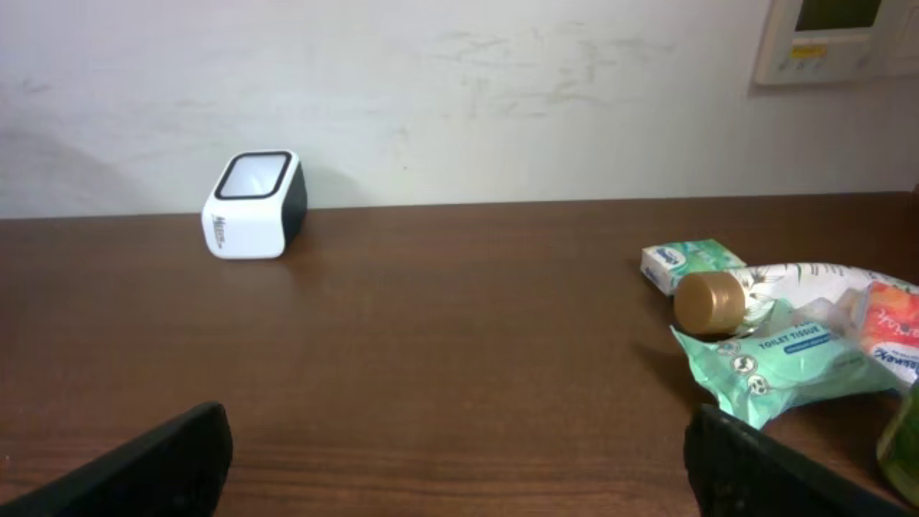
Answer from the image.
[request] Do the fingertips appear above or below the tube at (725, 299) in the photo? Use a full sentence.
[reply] The fingertips appear below the tube at (725, 299) in the photo.
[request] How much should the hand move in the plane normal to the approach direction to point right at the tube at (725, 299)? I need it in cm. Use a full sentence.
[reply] It's 19.5 centimetres right and 9.6 centimetres down in the gripper's frame.
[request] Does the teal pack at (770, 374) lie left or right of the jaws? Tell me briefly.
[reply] Hmm, right.
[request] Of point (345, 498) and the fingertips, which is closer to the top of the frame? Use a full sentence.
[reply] The fingertips are closer to the top edge than point (345, 498).
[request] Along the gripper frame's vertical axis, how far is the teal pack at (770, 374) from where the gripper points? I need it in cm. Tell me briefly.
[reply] Shift 10.7 centimetres down.
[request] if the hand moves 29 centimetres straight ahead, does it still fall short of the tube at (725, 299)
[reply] no
